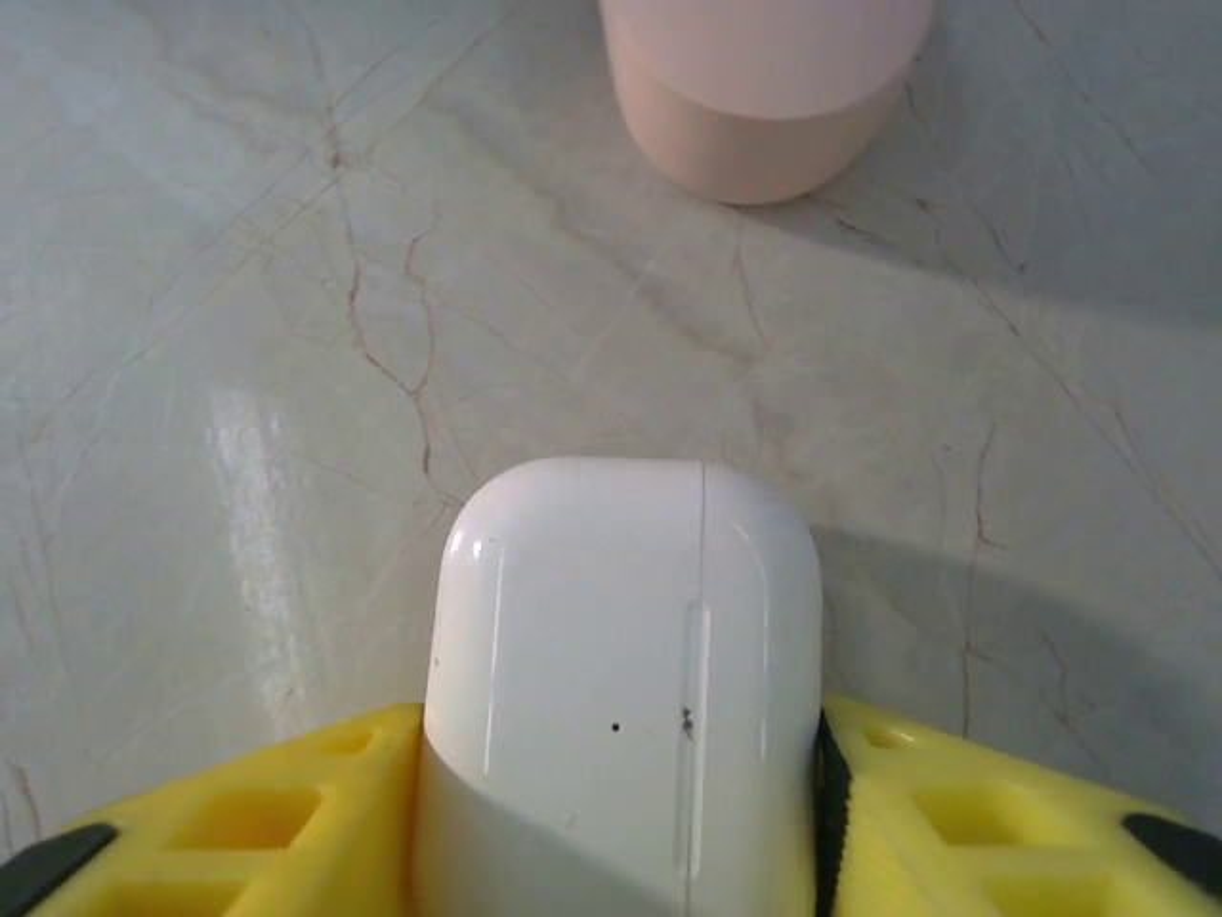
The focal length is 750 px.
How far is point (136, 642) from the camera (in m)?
0.10
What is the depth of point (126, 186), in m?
0.12
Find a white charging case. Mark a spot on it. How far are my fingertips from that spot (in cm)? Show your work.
Where the fingertips would meet: pixel (614, 744), depth: about 9.3 cm
White charging case: pixel (621, 707), depth: about 7.7 cm
Forward = object depth - fingertip depth = 7.7 - 9.3 = -1.6 cm
Right of the fingertips: about 0.1 cm
Down from the fingertips: about -1.0 cm
Distance = sqrt(forward^2 + right^2 + down^2) = sqrt((-1.6)^2 + 0.1^2 + (-1.0)^2) = 1.9 cm
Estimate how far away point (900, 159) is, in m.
0.11
